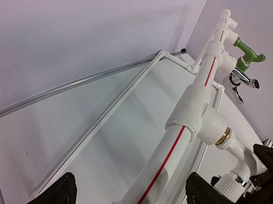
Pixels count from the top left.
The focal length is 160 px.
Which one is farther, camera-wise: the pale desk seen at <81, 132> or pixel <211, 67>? Checking the pale desk seen at <81, 132> against pixel <211, 67>, the farther from the camera turns out to be the pale desk seen at <81, 132>.
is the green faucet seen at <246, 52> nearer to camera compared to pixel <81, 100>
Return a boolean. true
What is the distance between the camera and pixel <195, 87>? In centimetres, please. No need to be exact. The distance from the camera to pixel <195, 87> is 17cm.
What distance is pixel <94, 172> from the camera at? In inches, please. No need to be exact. The camera sees pixel <94, 172> at a depth of 18in.
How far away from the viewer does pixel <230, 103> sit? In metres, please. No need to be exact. The depth of pixel <230, 103> is 0.75m.
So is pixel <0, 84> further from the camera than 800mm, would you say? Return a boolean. false
